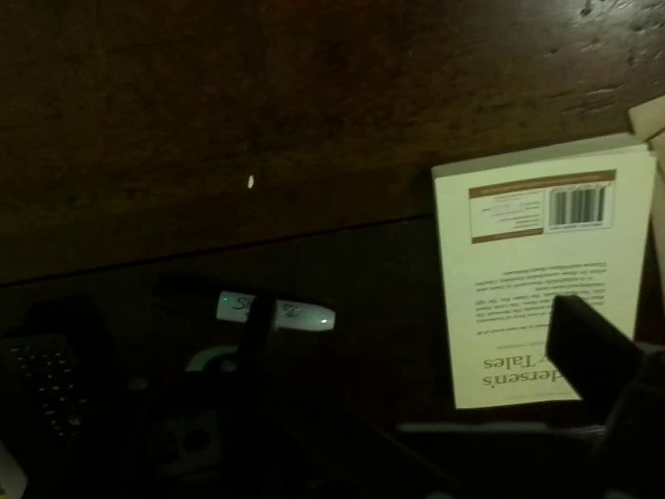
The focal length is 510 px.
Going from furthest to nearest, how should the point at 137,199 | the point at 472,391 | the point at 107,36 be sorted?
the point at 472,391 → the point at 137,199 → the point at 107,36

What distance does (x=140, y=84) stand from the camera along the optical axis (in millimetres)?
326

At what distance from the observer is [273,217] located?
35.7 cm

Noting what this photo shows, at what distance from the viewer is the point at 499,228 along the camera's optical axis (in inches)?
12.98

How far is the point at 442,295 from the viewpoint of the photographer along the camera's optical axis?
359 mm

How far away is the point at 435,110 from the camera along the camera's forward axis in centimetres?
32.8

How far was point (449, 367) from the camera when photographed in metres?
0.39

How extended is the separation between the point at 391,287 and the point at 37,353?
0.884 ft

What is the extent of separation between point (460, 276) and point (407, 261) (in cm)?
4.0

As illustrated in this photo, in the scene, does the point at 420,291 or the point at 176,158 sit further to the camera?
the point at 420,291

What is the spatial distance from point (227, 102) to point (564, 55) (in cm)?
21.1

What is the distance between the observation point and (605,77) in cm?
31.9

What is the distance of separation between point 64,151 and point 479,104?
27.8 centimetres

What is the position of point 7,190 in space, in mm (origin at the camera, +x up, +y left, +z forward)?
(41, 230, 355)

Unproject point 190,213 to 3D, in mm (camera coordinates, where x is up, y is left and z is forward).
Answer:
(25, 101, 358)

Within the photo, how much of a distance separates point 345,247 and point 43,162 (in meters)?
0.22

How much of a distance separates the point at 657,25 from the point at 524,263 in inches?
6.27

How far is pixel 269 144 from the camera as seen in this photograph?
1.109 feet

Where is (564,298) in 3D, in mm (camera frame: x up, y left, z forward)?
(-15, -69, 153)

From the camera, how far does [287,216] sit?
1.170 feet

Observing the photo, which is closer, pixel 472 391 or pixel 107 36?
pixel 107 36

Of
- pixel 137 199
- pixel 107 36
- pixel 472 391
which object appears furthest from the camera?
pixel 472 391

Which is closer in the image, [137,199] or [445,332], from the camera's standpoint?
[137,199]
